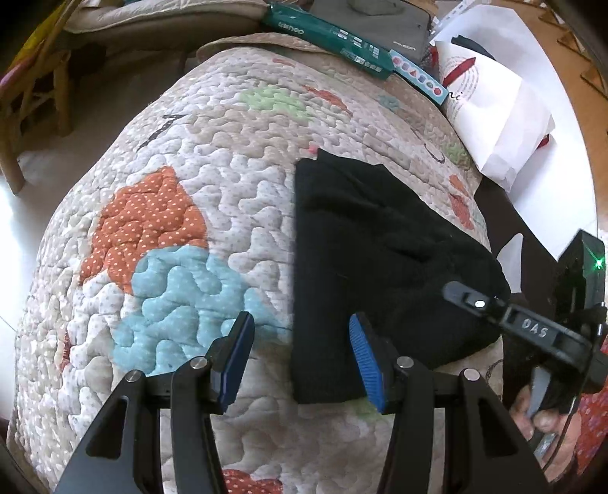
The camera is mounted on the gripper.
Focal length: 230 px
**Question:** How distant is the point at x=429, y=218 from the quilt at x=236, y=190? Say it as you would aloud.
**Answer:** two hundred eighteen millimetres

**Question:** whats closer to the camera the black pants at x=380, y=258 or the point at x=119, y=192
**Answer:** the point at x=119, y=192

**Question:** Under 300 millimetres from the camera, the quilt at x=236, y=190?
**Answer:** yep

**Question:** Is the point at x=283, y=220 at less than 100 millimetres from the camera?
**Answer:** nope

